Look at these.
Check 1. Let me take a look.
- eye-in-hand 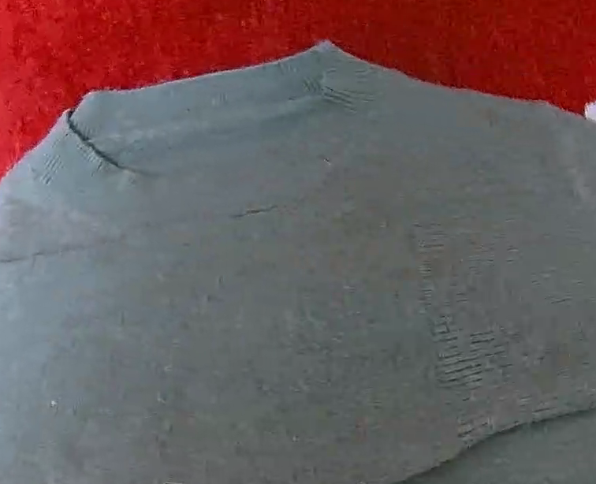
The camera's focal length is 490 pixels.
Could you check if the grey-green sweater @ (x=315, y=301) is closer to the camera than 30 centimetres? yes
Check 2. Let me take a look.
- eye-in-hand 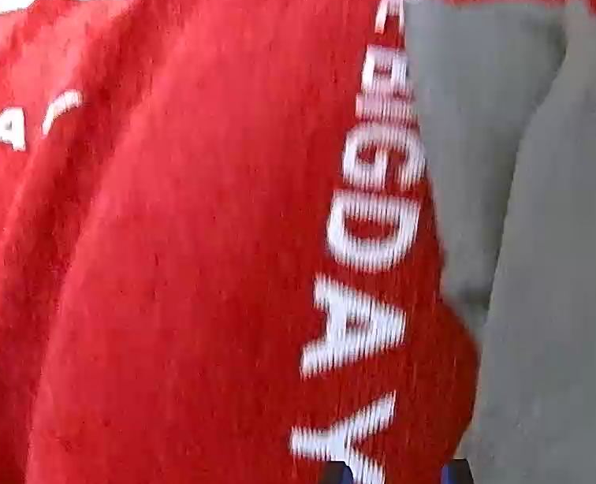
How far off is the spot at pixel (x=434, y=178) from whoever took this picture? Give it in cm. 17.6 centimetres
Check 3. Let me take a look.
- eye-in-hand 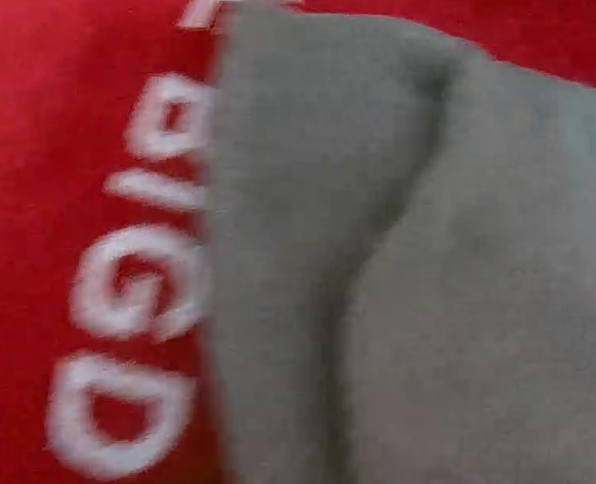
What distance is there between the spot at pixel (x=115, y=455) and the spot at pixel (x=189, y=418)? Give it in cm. 2.2 centimetres
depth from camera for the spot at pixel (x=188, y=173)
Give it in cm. 13.9 centimetres
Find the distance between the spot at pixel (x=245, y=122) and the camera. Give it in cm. 13.2 centimetres
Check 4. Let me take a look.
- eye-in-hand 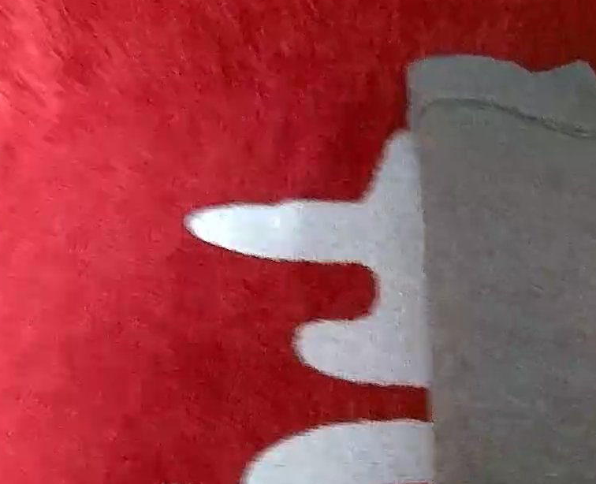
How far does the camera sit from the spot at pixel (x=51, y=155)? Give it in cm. 23.7 centimetres
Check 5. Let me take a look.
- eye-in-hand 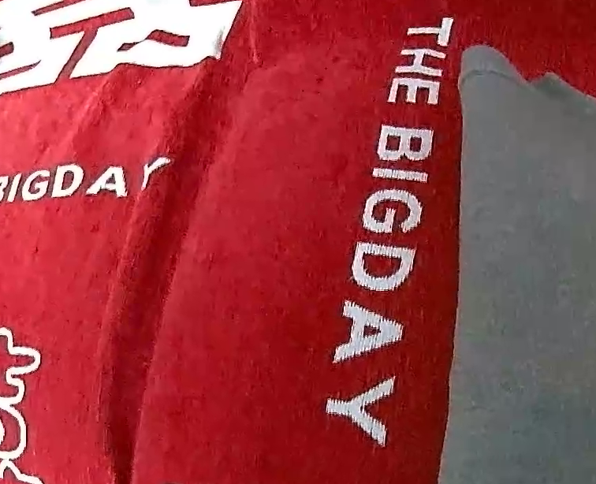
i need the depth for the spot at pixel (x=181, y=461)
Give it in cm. 27.8 centimetres
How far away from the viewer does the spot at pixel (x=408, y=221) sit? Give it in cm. 28.5 centimetres
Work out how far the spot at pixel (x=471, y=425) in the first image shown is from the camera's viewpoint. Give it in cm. 14.3 centimetres
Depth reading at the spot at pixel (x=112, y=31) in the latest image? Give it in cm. 44.6 centimetres
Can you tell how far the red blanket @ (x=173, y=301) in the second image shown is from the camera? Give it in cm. 19.2 centimetres
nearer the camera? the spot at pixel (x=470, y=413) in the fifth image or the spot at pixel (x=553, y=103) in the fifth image the spot at pixel (x=470, y=413) in the fifth image
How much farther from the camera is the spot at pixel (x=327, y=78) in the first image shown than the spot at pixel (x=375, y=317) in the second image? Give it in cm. 5.7 centimetres
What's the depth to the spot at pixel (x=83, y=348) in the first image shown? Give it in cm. 17.9 centimetres
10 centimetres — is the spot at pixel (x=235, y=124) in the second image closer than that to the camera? no
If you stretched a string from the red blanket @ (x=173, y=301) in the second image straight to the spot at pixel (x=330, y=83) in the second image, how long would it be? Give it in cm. 12.3 centimetres
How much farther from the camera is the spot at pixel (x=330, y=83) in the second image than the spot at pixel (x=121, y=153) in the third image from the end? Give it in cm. 9.2 centimetres
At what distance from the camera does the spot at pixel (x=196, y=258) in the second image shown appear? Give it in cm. 19.8 centimetres
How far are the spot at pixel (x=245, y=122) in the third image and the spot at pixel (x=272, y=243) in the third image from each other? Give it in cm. 3.6 centimetres
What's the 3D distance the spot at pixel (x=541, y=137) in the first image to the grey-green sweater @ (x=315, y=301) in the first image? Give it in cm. 12.1 centimetres
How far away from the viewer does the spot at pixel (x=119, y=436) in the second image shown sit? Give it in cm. 17.6 centimetres
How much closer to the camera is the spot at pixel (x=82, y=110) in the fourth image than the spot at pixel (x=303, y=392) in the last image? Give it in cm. 3.5 centimetres
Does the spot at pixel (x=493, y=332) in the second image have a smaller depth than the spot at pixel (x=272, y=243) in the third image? no
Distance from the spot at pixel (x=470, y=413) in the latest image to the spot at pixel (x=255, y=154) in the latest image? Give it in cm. 23.9 centimetres
